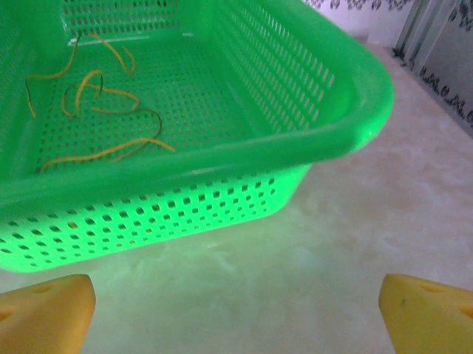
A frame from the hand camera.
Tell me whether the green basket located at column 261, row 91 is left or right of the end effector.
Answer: right
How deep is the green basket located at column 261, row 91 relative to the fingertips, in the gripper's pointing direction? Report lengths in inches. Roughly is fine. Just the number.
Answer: 7
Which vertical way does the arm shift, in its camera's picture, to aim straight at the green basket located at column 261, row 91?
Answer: up
